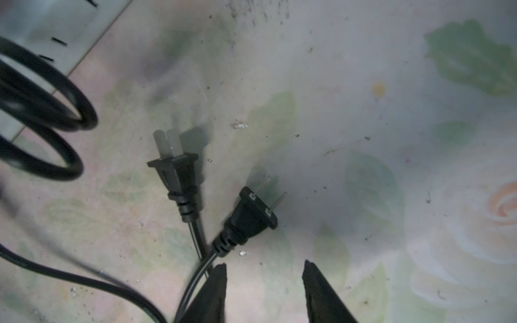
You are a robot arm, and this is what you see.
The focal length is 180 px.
The Euclidean distance from the gripper fingertips to the plug at (252, 218) is 2.6 centimetres.
